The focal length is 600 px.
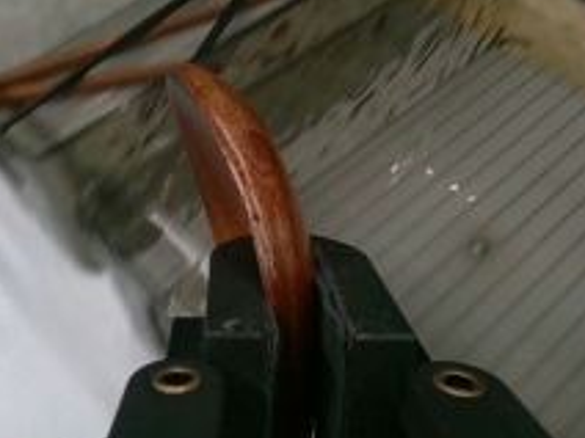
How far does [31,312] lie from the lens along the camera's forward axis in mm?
242

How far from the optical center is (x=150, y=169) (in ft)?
0.652

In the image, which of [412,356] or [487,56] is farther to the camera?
[487,56]

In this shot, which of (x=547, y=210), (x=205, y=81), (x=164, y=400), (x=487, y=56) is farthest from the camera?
(x=487, y=56)

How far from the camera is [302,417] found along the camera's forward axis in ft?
0.278

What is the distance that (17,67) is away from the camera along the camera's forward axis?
331 millimetres

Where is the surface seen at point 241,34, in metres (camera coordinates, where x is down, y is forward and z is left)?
(-0.070, 0.229, 0.020)

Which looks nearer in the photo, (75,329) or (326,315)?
(326,315)

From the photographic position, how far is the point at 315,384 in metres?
0.085

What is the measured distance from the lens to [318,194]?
0.909 feet

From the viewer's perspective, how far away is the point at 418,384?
7.0 cm

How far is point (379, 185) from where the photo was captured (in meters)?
0.280

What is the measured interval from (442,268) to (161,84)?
0.135 metres

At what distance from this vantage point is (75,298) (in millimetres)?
245

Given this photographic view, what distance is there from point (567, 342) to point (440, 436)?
0.639 feet

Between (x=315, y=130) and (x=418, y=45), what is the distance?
6.1cm

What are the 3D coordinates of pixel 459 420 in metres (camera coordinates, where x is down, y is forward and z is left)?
(0.021, 0.064, -0.017)

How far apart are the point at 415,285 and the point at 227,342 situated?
0.611ft

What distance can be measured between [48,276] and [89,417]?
0.069m

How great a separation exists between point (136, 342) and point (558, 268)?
172 mm

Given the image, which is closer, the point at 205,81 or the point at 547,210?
the point at 205,81

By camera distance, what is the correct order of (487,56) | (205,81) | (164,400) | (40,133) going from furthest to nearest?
(487,56) > (40,133) > (205,81) > (164,400)

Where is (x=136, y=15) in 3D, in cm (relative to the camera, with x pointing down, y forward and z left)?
(-12.4, 36.0, 9.5)
